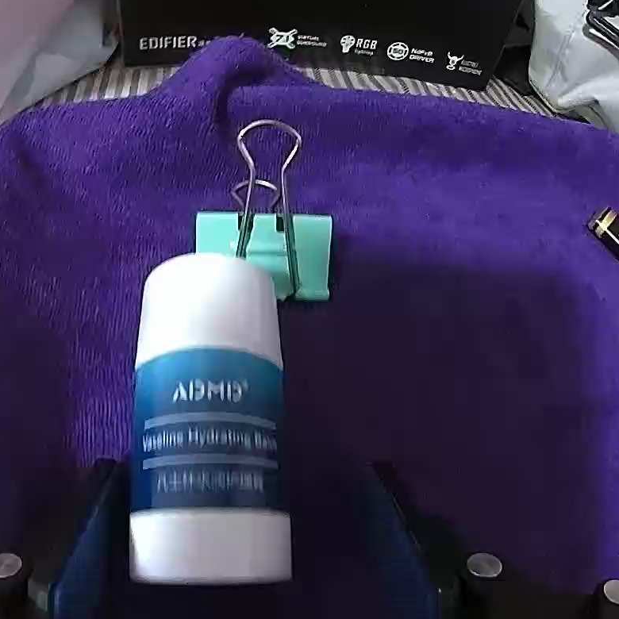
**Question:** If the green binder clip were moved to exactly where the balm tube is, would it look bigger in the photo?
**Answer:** yes

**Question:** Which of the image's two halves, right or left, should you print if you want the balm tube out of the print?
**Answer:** right

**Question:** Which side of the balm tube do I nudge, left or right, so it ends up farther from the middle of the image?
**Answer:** right

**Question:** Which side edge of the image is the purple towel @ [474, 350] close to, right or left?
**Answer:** right

